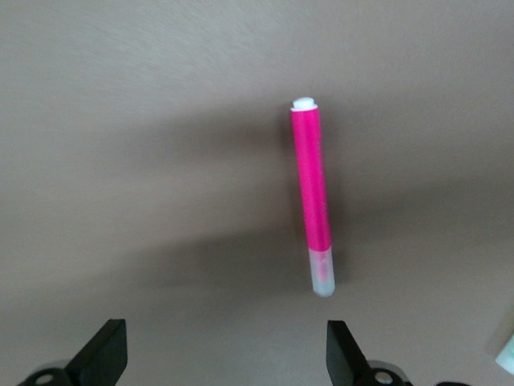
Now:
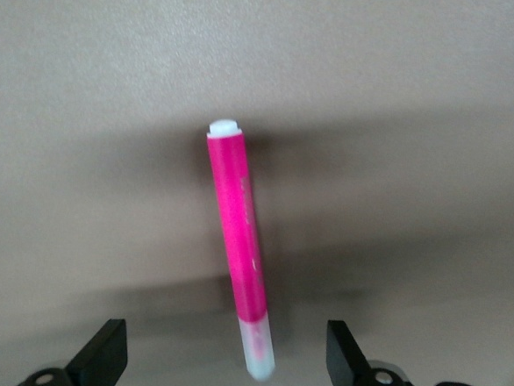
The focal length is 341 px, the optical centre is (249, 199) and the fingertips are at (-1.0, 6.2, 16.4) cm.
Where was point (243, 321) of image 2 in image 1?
[312, 249]
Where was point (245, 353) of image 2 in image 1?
[312, 276]
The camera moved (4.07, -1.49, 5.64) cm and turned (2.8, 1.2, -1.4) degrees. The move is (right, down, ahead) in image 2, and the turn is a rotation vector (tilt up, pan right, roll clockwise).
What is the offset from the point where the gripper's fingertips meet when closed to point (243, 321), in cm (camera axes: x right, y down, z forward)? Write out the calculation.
In image 1: (312, 249)
Lens distortion: small
With the camera's turn undone = (312, 249) rotated by (-2.8, -1.2, 1.4) degrees = (304, 267)
Disparity in x = 304 - 243 = 61 px
Pixels from centre = 304 - 249 = 55 px
Depth = (focal length * move right - pixels from centre * move ahead) / disparity = (341 * 4.07 - 55 * 5.64) / 61 = (1387.87 - 310.2) / 61 = 1077.67 / 61 = 17.7 cm
Right of the camera = (x - centre x) * depth / focal length = (243 - 249) * 17.7 / 341 = -0.3 cm
Down from the camera = (y - centre y) * depth / focal length = (321 - 199) * 17.7 / 341 = 6.3 cm
From the fingertips = (right, down, depth) - fingertips = (-0.3, 6.3, 17.7) - (-1.0, 6.2, 16.4) = (0.7, 0.1, 1.3) cm
Between the fingers? maybe
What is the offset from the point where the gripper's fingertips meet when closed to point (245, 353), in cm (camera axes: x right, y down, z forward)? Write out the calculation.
In image 1: (312, 276)
Lens distortion: small
With the camera's turn undone = (312, 276) rotated by (-2.8, -1.2, 1.4) degrees = (303, 295)
Disparity in x = 303 - 245 = 58 px
Pixels from centre = 303 - 249 = 54 px
Depth = (focal length * move right - pixels from centre * move ahead) / disparity = (341 * 4.07 - 54 * 5.64) / 58 = (1387.87 - 304.56) / 58 = 1083.31 / 58 = 18.7 cm
Right of the camera = (x - centre x) * depth / focal length = (245 - 249) * 18.7 / 341 = -0.2 cm
Down from the camera = (y - centre y) * depth / focal length = (353 - 199) * 18.7 / 341 = 8.4 cm
From the fingertips = (right, down, depth) - fingertips = (-0.2, 8.4, 18.7) - (-1.0, 6.2, 16.4) = (0.8, 2.2, 2.3) cm
Between the fingers? no
